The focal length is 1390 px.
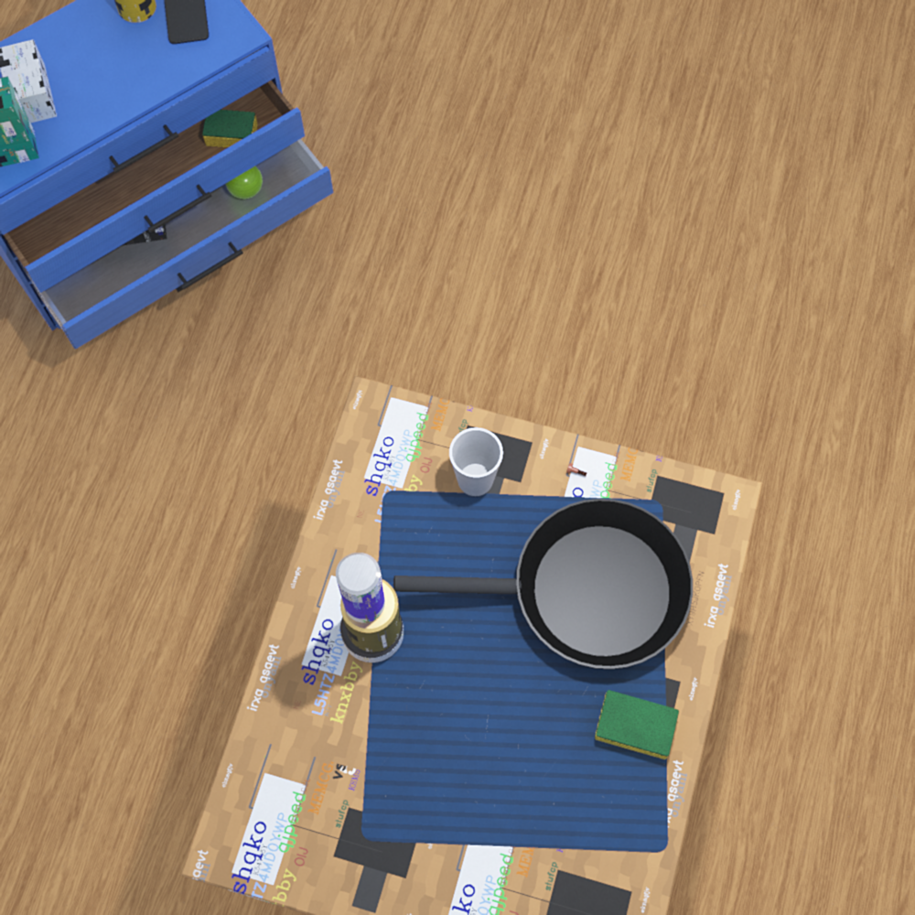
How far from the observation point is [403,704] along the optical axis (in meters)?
1.866

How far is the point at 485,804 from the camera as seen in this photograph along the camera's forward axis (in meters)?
1.816

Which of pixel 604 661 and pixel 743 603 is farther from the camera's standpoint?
pixel 743 603

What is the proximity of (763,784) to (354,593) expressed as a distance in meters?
1.283

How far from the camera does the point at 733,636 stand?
2717 mm

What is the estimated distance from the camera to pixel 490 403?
9.527ft

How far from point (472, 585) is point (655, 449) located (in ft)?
3.559

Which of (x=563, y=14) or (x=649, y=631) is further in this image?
(x=563, y=14)

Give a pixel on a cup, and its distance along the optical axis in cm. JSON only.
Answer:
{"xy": [476, 459], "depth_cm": 197.8}

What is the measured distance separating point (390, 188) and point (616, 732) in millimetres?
1638

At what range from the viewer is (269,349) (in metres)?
2.951

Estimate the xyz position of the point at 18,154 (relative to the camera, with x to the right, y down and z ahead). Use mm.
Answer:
(-799, -552, 2522)

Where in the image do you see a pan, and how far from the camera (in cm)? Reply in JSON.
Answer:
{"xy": [593, 583], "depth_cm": 192.3}

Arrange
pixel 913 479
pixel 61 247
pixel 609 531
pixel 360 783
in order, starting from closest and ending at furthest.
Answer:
pixel 360 783 < pixel 609 531 < pixel 61 247 < pixel 913 479

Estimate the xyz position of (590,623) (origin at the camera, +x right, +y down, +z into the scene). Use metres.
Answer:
(0.183, 0.228, 1.902)

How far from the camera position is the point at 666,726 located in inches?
71.86

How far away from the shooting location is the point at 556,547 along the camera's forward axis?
1942mm

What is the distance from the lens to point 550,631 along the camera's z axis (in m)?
1.894

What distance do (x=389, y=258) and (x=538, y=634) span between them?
54.38 inches
